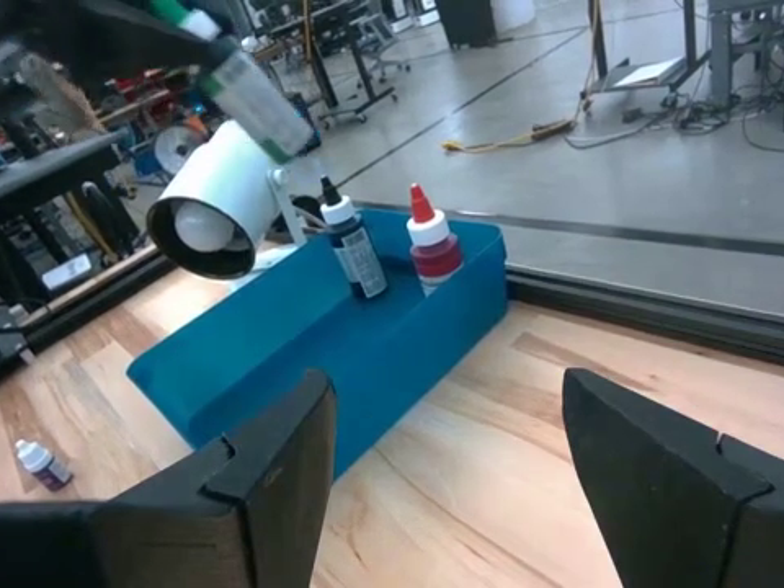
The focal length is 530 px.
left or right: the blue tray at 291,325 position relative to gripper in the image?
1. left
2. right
1
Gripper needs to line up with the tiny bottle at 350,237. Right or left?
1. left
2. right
1
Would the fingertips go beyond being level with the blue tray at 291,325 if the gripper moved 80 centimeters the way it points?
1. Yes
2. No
1
